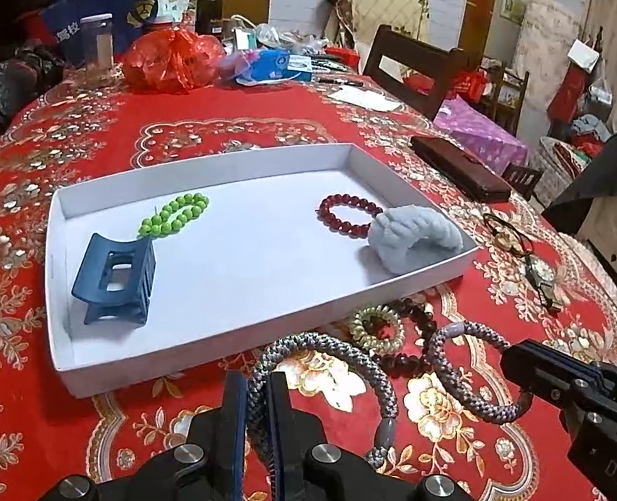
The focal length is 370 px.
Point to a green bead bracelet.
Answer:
(174, 214)

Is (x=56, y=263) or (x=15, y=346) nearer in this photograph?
(x=15, y=346)

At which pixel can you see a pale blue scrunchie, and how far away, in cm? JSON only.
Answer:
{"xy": [412, 235], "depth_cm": 28.1}

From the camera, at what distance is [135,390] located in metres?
0.188

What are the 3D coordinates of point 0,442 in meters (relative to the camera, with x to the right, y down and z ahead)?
(-0.178, 0.109, 0.136)

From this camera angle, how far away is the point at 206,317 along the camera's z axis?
238mm

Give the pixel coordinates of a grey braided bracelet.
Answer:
[336, 350]

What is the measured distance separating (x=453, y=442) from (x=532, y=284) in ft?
0.737

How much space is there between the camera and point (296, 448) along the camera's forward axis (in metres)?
0.076

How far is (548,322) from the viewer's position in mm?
301

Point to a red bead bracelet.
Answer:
(346, 214)

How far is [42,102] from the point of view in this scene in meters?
0.598

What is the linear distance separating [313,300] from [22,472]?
0.227 m

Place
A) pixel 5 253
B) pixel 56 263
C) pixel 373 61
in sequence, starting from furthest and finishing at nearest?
pixel 373 61 > pixel 5 253 > pixel 56 263

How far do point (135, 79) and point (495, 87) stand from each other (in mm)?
3226

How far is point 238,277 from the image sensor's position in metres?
0.273

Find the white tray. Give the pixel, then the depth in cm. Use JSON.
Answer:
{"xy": [258, 336], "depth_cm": 21.7}

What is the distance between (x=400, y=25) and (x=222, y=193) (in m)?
3.008

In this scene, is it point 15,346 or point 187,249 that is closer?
point 15,346

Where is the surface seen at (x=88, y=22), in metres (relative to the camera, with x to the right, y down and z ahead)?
(-0.441, -0.520, 0.581)

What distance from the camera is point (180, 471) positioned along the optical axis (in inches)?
2.47

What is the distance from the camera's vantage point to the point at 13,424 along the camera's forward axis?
14.7 centimetres
